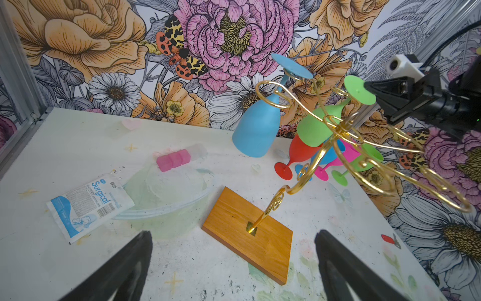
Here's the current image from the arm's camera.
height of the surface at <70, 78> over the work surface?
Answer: It's 7.7 cm up.
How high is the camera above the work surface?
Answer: The camera is at 40.1 cm.
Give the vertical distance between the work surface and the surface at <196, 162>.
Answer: Its height is 0.0 cm.
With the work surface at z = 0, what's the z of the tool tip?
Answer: The tips are 30.6 cm up.
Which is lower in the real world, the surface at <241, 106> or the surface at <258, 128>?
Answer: The surface at <241, 106> is lower.
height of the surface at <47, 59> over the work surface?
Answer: It's 11.5 cm up.
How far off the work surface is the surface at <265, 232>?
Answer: Its height is 2.1 cm.
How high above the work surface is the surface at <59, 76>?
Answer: It's 7.7 cm up.
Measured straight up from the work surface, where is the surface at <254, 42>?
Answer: It's 30.1 cm up.
